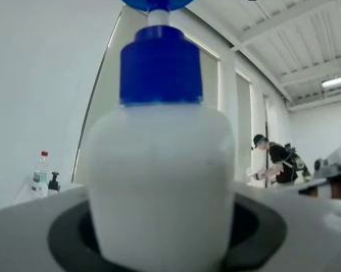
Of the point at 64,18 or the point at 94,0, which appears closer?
the point at 64,18

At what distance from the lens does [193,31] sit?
5.320ft

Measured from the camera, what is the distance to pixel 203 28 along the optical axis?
1.732 meters

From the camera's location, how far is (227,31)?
1.692 m

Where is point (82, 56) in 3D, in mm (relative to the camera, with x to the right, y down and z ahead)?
(-601, -515, 845)

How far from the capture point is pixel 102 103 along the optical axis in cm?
111.1

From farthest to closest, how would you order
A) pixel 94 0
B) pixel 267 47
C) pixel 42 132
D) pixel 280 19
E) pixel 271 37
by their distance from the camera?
pixel 267 47 → pixel 271 37 → pixel 280 19 → pixel 94 0 → pixel 42 132

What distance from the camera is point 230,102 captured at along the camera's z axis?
1918 millimetres

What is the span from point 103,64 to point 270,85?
346.5 cm

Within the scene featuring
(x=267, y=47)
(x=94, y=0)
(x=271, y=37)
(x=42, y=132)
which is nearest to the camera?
(x=42, y=132)

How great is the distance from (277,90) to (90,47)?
160.66 inches

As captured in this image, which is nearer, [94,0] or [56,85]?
[56,85]

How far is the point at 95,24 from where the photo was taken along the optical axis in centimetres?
88.0

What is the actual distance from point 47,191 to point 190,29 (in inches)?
80.81

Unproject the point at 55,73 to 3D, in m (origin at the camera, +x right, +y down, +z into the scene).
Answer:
(-0.714, -0.354, 0.752)

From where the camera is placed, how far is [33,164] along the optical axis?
69.9cm

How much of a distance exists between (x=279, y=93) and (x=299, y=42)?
1.749 m

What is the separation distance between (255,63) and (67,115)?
284.4cm

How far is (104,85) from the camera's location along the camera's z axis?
111.4cm

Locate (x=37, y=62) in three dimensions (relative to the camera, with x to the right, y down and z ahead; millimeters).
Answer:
(-818, -406, 672)

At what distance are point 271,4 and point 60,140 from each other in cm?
262.9

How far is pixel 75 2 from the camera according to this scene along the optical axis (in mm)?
762

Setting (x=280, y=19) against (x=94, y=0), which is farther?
(x=280, y=19)
